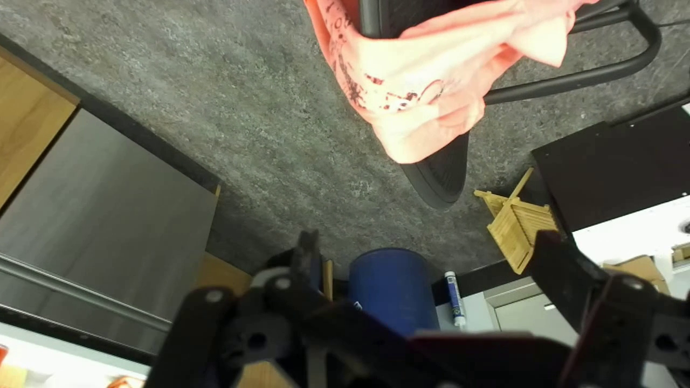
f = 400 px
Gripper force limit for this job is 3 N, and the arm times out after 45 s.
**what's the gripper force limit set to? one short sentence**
The gripper force limit is 3 N.

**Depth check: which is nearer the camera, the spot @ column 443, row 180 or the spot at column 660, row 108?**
The spot @ column 443, row 180

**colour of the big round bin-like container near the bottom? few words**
Dark blue

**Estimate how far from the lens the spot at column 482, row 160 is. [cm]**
184cm

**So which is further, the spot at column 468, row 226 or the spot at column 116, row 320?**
The spot at column 468, row 226

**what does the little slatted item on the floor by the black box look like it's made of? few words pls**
Wood or bamboo

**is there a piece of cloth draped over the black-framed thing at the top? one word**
Yes

